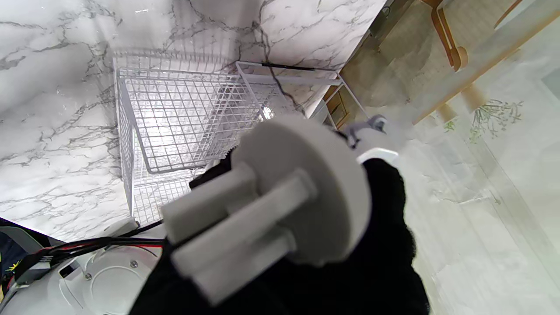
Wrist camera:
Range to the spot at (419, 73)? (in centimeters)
around 57.6 cm
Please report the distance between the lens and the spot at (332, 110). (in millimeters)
around 898 mm
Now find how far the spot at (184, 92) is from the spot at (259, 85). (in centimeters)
around 12.3 cm
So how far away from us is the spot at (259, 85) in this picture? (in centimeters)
around 40.8 cm
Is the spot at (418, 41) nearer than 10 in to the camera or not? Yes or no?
no
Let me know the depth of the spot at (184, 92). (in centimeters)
around 37.5 cm
